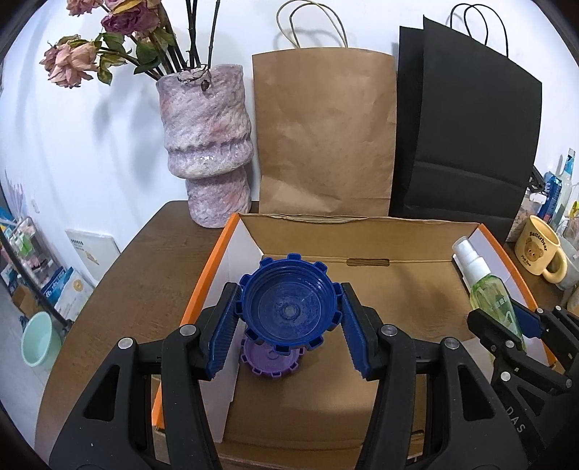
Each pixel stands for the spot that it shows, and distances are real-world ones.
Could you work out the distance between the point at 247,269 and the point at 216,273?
2 inches.
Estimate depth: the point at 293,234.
10 inches.
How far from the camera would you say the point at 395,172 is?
11 inches.
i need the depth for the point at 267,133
12 inches.
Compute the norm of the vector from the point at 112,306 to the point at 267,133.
13 inches.
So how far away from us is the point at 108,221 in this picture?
21 inches.
